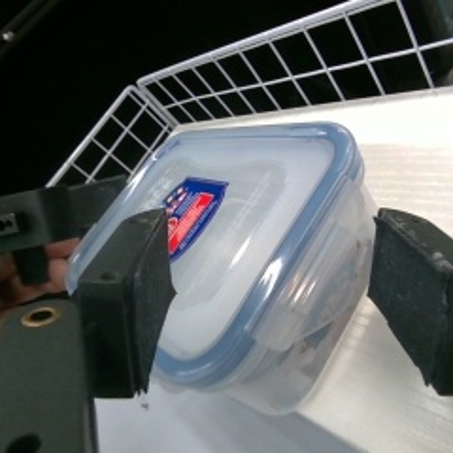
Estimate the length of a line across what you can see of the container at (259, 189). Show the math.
Actual size ≈ 9.6 cm
Opposite edges: (160, 381), (298, 125)
Size in pixels = sqrt((298 - 160)^2 + (381 - 125)^2) = 291 px
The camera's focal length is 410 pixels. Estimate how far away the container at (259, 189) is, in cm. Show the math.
Distance = focal length * actual size / size in pixels = 410 * 9.6 / 291 = 13.5 cm
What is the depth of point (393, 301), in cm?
9.0
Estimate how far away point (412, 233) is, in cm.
8.5
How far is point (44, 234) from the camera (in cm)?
16.9
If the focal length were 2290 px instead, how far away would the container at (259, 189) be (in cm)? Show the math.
Distance = focal length * actual size / size in pixels = 2290 * 9.6 / 291 = 75.5 cm
